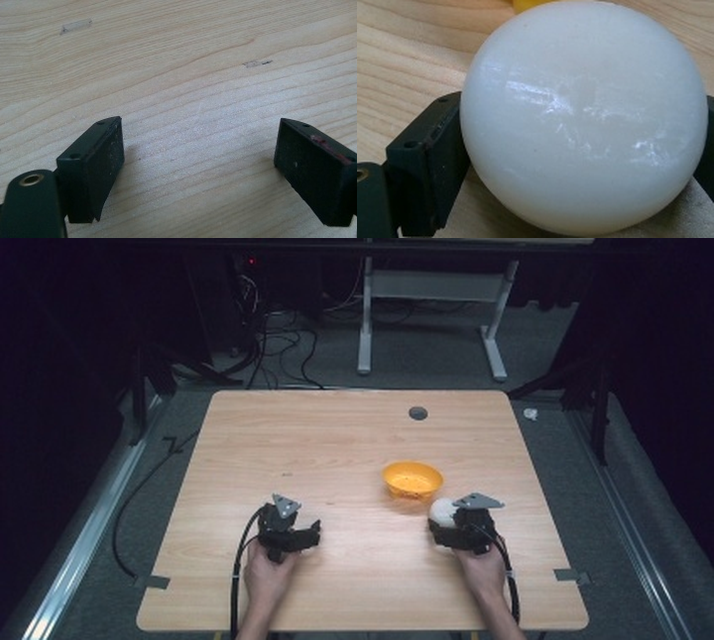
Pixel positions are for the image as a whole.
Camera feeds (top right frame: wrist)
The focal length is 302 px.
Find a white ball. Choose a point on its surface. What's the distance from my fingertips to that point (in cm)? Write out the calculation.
Where the fingertips would meet: at (573, 116), depth ≈ 11.2 cm
White ball: at (583, 116), depth ≈ 6.6 cm
Forward = object depth − fingertip depth = 6.6 − 11.2 = -4.6 cm
Right of the fingertips ≈ -0.2 cm
Down from the fingertips ≈ -0.3 cm
Straight-line distance = √(forward² + right² + down²) = √((-4.6)² + (-0.2)² + (-0.3)²) = 4.6 cm
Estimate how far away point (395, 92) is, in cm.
11.6
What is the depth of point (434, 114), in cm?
7.9
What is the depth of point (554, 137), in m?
0.064
